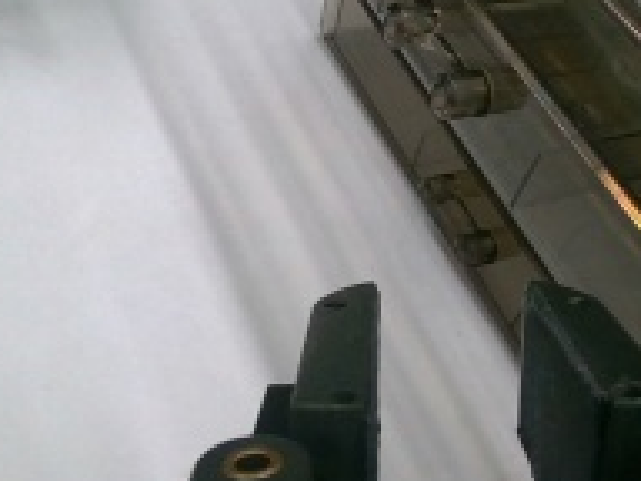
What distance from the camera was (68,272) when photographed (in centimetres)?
22.3

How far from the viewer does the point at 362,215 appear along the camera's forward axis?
254mm

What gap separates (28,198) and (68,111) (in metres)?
0.040

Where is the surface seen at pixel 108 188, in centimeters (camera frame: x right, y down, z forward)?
(-6.8, -1.6, 24.4)

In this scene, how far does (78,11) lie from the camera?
295 millimetres

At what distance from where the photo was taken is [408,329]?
0.747ft

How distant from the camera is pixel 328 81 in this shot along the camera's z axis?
0.967 feet

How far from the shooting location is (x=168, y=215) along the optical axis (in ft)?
0.791

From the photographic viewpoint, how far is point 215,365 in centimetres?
21.1

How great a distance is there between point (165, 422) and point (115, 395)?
0.016 meters

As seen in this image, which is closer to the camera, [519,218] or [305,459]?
[305,459]

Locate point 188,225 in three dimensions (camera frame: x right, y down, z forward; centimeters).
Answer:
(-4.2, -0.4, 24.0)

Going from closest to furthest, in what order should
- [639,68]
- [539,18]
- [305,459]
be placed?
1. [305,459]
2. [639,68]
3. [539,18]

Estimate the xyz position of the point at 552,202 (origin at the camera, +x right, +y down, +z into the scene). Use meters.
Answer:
(0.058, -0.010, 0.179)

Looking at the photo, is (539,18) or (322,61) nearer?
(539,18)

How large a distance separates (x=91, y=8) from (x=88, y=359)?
0.507 feet

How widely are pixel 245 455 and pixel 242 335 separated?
14.8 cm

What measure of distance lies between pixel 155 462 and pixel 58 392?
0.108 feet

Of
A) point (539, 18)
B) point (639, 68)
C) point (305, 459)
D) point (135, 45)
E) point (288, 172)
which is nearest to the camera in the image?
point (305, 459)

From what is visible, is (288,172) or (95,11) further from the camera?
(95,11)

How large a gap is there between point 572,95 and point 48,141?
17.0 centimetres

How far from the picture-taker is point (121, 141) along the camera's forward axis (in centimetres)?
25.7

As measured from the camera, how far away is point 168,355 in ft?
0.691
